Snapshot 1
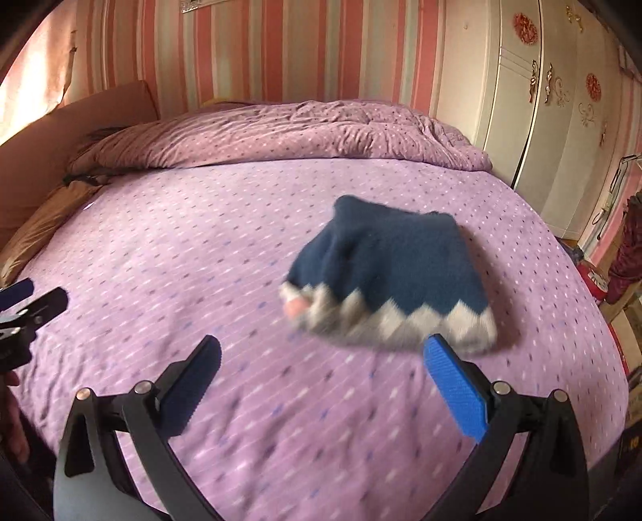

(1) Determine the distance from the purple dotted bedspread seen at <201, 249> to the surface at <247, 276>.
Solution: Roughly 13.7 centimeters
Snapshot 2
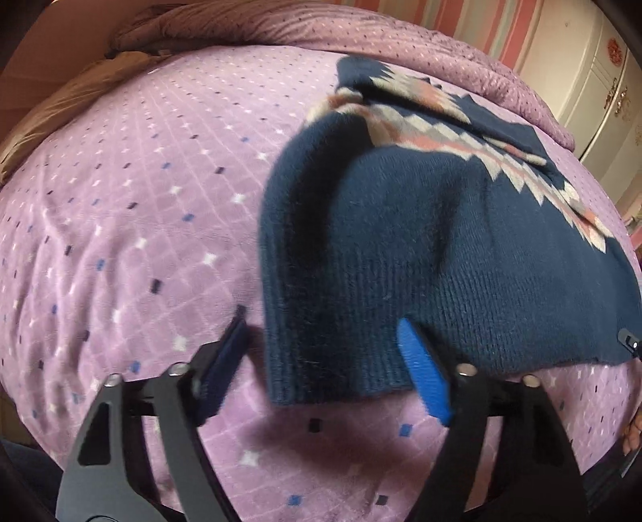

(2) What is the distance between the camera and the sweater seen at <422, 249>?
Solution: Roughly 13.5 centimeters
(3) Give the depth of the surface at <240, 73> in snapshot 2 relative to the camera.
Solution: Roughly 36.0 centimeters
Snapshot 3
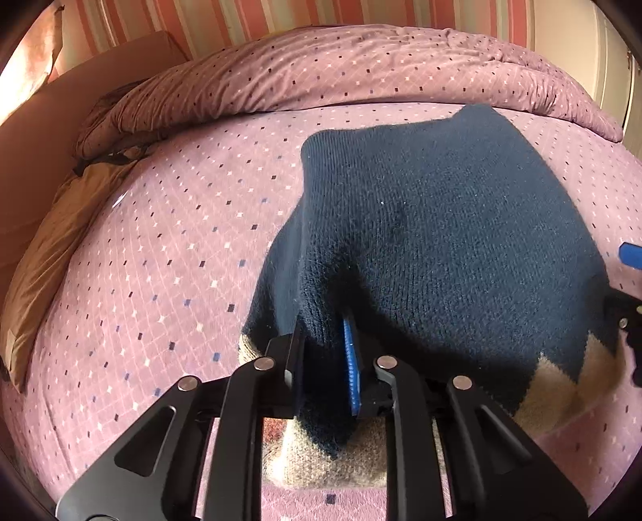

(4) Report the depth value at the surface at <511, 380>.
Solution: Roughly 8.1 centimeters
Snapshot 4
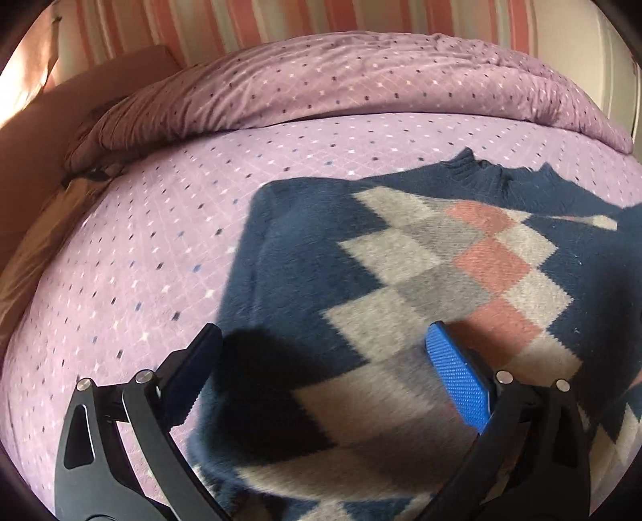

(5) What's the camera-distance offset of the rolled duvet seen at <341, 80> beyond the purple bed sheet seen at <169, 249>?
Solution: Roughly 13.0 centimeters
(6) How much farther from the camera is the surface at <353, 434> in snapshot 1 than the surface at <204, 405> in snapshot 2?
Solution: 15.9 centimeters
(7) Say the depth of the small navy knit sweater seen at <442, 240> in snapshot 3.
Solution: Roughly 12.2 centimeters
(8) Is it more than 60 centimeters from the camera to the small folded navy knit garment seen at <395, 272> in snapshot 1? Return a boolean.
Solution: False
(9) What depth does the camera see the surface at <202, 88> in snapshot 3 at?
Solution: Roughly 43.8 centimeters
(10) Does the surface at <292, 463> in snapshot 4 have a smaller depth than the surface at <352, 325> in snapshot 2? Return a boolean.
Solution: True
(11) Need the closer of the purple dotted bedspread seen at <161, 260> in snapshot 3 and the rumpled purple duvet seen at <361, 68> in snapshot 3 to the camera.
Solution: The purple dotted bedspread
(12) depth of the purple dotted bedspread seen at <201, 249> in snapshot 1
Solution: Roughly 45.3 centimeters
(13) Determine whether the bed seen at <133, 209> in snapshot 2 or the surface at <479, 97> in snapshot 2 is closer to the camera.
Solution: The bed seen at <133, 209> in snapshot 2
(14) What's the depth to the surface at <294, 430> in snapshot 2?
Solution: Roughly 9.9 centimeters
